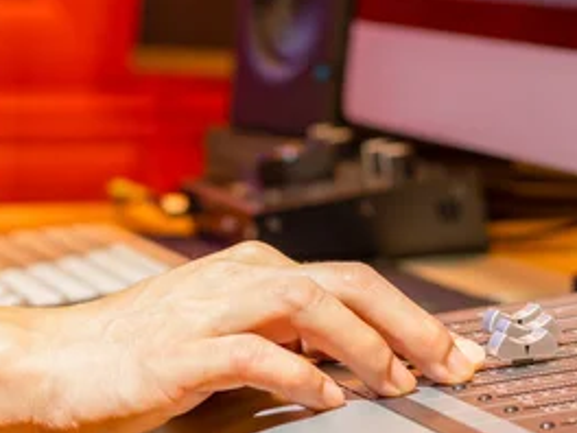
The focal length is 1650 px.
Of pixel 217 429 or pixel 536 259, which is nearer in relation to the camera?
pixel 217 429

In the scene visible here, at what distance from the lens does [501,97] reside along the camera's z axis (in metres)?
1.41

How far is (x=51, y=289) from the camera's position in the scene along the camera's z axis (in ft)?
3.85

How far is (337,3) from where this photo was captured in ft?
5.60

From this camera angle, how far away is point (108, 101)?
2594 mm

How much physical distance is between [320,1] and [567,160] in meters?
0.48

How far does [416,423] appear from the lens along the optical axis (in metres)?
0.70

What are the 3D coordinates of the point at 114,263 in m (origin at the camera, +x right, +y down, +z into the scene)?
(-0.13, 0.03, 1.22)

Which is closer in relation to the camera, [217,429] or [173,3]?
[217,429]

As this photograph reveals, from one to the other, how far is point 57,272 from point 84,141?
1397 mm

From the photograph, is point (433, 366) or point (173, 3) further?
point (173, 3)

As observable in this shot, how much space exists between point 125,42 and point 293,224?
1.27m

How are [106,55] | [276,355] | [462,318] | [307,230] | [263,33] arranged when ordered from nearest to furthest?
[276,355] → [462,318] → [307,230] → [263,33] → [106,55]

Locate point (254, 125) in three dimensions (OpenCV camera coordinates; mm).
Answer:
(-37, -98, 1785)

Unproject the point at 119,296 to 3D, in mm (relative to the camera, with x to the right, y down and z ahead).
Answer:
(-76, 36, 739)

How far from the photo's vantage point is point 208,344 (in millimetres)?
706

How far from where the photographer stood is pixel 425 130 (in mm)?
1525

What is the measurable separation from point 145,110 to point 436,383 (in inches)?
74.2

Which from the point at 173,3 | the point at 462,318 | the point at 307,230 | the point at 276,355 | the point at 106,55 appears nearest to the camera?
the point at 276,355

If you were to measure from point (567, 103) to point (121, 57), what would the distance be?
1.37 m

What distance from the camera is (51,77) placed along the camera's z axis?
2.58m

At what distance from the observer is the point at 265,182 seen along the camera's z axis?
4.87 feet

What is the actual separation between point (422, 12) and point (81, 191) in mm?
1179
